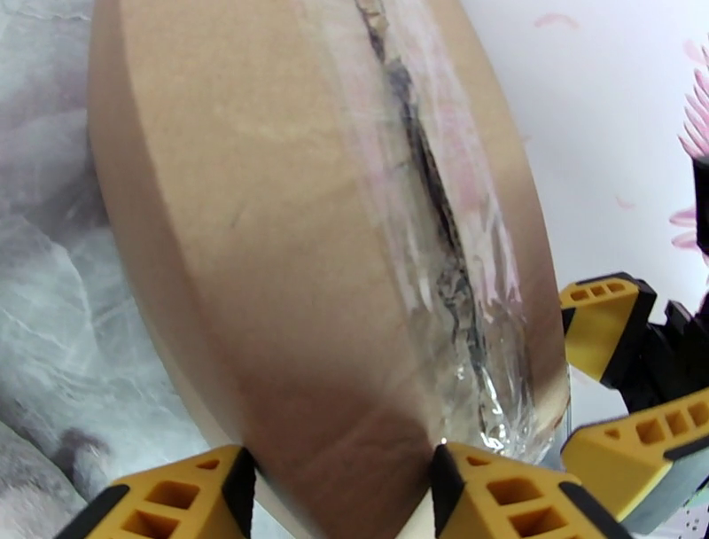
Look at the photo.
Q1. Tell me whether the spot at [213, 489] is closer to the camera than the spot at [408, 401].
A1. yes

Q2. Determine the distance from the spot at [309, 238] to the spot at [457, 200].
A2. Around 4.7 centimeters, point to point.

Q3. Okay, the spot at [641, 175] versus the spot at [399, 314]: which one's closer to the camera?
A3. the spot at [399, 314]

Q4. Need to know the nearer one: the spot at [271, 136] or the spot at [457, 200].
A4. The spot at [271, 136] sits closer.

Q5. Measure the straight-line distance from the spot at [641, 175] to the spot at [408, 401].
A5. Roughly 56.0 centimeters in a straight line.

